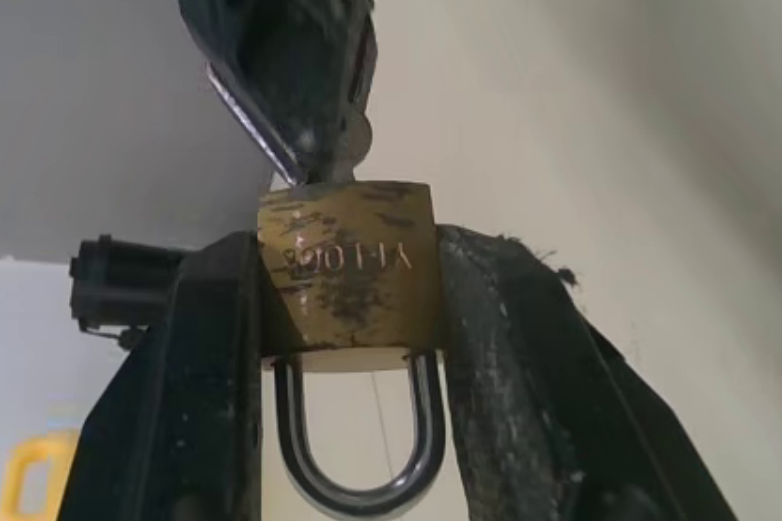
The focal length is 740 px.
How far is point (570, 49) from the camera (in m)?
0.247
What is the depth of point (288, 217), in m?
0.094
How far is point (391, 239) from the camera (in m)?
0.092
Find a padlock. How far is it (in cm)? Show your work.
Pixel: (356, 303)
Edges: (348, 182), (359, 519)
Span in pixels = √((359 − 348)² + (519 − 182)²) = 337 px
True span ≈ 4.2 cm
Depth = focal length × true span ÷ span in pixels = 740 × 4.2 ÷ 337 = 9.2 cm
